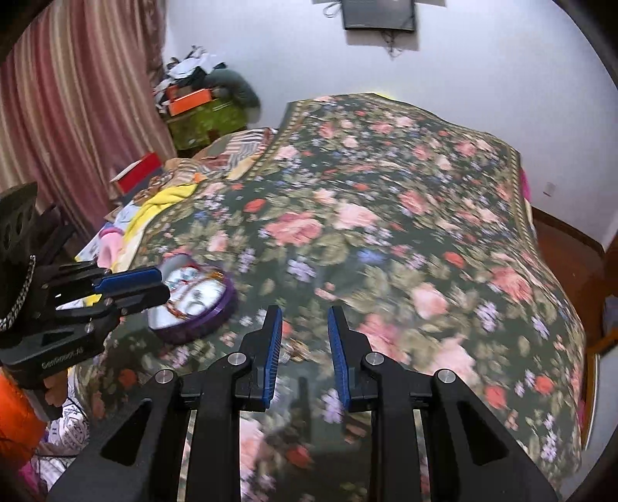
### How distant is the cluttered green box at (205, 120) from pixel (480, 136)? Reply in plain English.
151.2 cm or so.

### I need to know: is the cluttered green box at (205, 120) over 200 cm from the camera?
no

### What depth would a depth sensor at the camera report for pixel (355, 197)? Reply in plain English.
31.0 cm.

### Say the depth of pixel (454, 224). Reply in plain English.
I'd estimate 34.1 cm.

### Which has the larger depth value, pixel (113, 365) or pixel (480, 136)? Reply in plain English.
My answer is pixel (480, 136).

